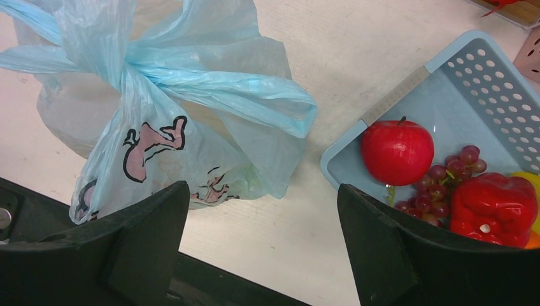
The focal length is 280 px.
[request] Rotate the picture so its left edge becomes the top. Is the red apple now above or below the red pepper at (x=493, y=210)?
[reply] above
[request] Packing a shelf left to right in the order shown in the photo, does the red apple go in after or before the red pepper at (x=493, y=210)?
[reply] before
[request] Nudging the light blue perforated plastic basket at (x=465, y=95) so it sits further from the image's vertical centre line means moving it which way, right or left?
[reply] right
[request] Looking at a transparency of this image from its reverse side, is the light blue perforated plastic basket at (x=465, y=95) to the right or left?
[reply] left
